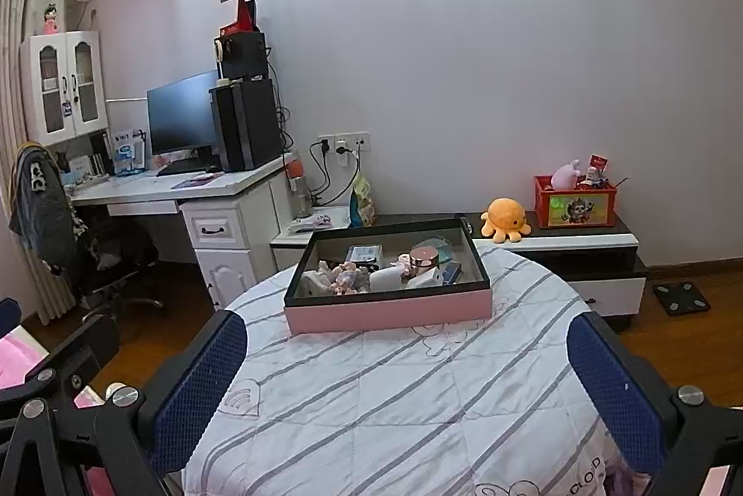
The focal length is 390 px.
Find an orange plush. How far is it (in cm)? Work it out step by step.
Position in the image: (505, 220)
Endpoints: (482, 222), (526, 219)
Size in pixels = √((526 − 482)² + (222 − 219)²) = 44 px
Real size ≈ 17.1 cm
Distance = focal length × real size ÷ size in pixels = 390 × 17.1 ÷ 44 = 151.6 cm
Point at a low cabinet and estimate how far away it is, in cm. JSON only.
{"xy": [586, 244], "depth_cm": 131.6}
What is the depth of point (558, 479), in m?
0.26
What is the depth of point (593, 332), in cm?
10.1
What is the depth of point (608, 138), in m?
1.52
